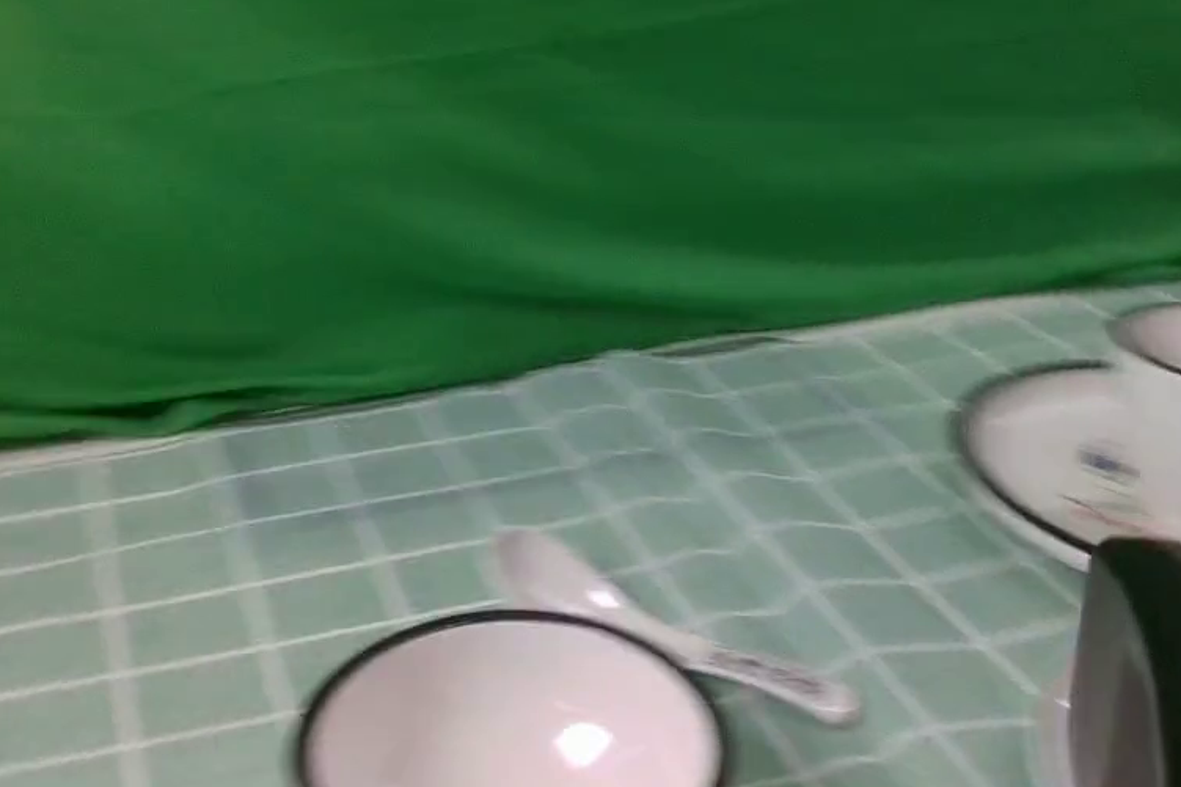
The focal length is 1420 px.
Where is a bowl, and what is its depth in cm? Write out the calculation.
Location: (509, 717)
Edge pixels: (302, 719), (720, 719)
Apparent size = 720 - 302 = 418 px
Real size ≈ 11.2 cm
Depth = focal length · real size / apparent size = 1420 · 11.2 / 418 = 38.0 cm
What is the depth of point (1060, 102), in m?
0.790
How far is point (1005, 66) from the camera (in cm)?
76.8
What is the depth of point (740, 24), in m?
0.696
